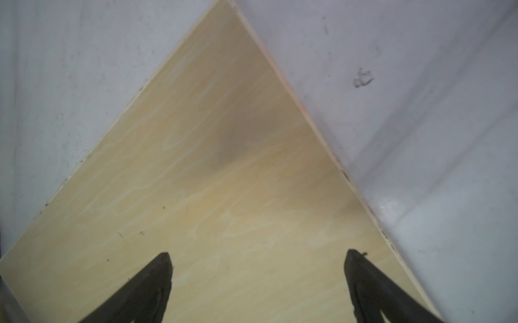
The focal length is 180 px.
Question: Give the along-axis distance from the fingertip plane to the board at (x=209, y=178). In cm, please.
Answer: Around 6.1 centimeters forward.

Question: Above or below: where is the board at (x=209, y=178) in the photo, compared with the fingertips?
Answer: The board at (x=209, y=178) appears above the fingertips in the photo.

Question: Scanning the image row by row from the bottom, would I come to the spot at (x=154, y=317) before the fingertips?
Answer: Yes.

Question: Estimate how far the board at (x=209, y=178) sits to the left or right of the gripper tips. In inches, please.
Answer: It's 1.5 inches left.

